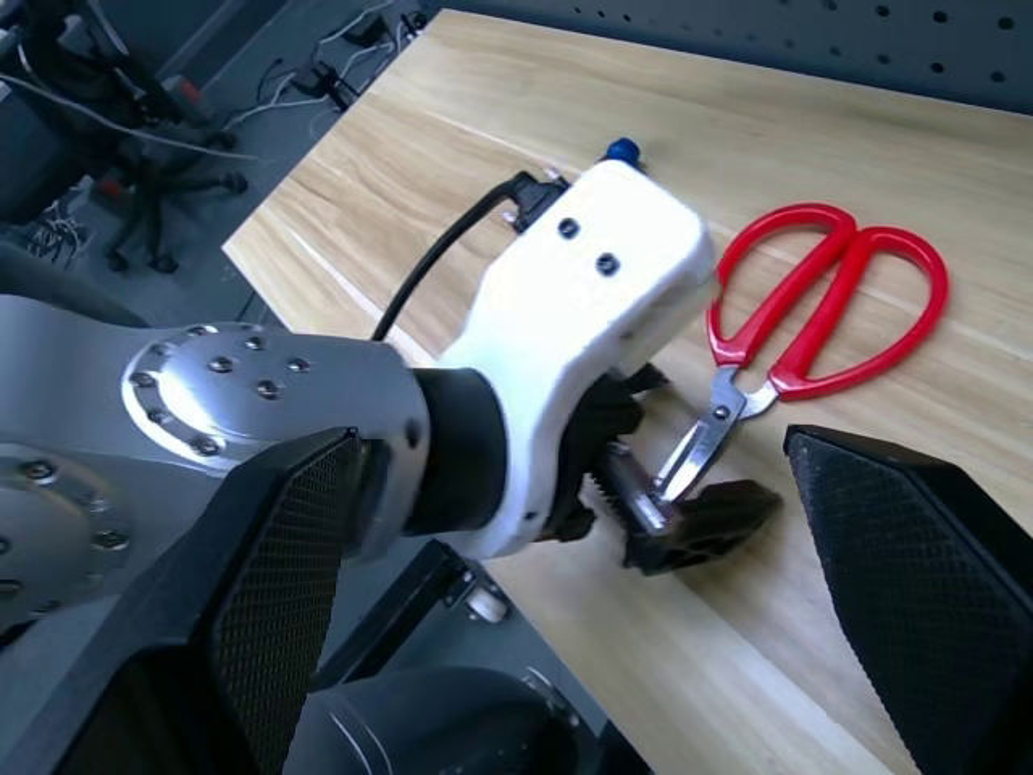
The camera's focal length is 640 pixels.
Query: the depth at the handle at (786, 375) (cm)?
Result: 25.6 cm.
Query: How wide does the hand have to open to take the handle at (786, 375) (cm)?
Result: 3.9 cm.
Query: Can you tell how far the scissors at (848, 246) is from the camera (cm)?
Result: 27.5 cm.
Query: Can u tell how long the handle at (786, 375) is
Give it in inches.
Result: 3.0 in.
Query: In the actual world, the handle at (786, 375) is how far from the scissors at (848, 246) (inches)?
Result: 2.7 in.
